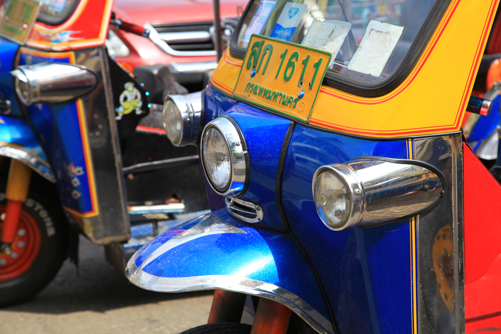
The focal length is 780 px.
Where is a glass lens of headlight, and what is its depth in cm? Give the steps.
Location: (216, 158)
Edges: (211, 127), (222, 191)
Size in pixels = sqrt((222 - 211)^2 + (191 - 127)^2) = 65 px
Actual size: about 15.9 cm
Distance = focal length * actual size / size in pixels = 780 * 15.9 / 65 = 190.8 cm
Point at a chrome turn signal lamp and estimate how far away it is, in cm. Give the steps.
Location: (374, 192)
Edges: (313, 198), (445, 184)
Size in pixels = sqrt((445 - 313)^2 + (198 - 184)^2) = 133 px
Actual size: about 27.7 cm
Distance = focal length * actual size / size in pixels = 780 * 27.7 / 133 = 162.5 cm
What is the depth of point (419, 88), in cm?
168.4
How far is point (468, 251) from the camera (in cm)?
174.3
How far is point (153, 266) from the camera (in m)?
1.835
